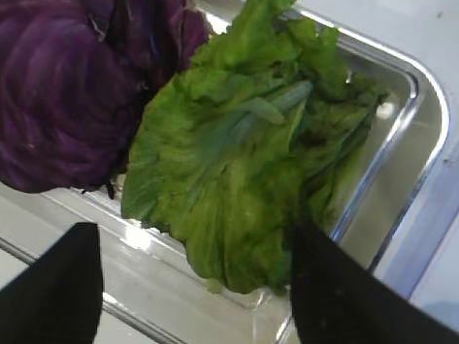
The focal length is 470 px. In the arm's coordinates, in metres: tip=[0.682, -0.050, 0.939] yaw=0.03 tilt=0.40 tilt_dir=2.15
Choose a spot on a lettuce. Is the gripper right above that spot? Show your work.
Lettuce: pixel (248, 150)
Where the gripper would land: (236, 202)
Error right in the picture ~ 0.006 m
Error up in the picture ~ 0.022 m
Picture right, in the arm's axes = (cos(yaw), sin(yaw)) = (cos(0.03), sin(0.03)) = (1.000, 0.030)
Picture up, in the arm's axes = (-sin(yaw), cos(yaw)) = (-0.030, 1.000)
Move = error right * picture right + error up * picture up = 0.006 * (1.000, 0.030) + 0.022 * (-0.030, 1.000) = (0.005, 0.022) m
Goal = tip + move = (0.682, -0.050) + (0.005, 0.022) = (0.687, -0.028) m
Distance to move = sqrt(0.005**2 + 0.022**2) = 0.023 m
Lined up (within 0.02 m)? 0.023 >= 0.02, so no
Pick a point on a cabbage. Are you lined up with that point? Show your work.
Cabbage: pixel (45, 72)
Where the gripper would land: (236, 202)
Error right in the picture ~ -0.077 m
Error up in the picture ~ 0.052 m
Picture right, in the arm's axes = (cos(yaw), sin(yaw)) = (cos(0.03), sin(0.03)) = (1.000, 0.030)
Picture up, in the arm's axes = (-sin(yaw), cos(yaw)) = (-0.030, 1.000)
Move = error right * picture right + error up * picture up = -0.077 * (1.000, 0.030) + 0.052 * (-0.030, 1.000) = (-0.079, 0.050) m
Goal = tip + move = (0.682, -0.050) + (-0.079, 0.050) = (0.603, 0.000) m
Distance to move = sqrt((-0.079)**2 + 0.050**2) = 0.093 m
Lined up (within 0.02 m)? 0.093 >= 0.02, so no
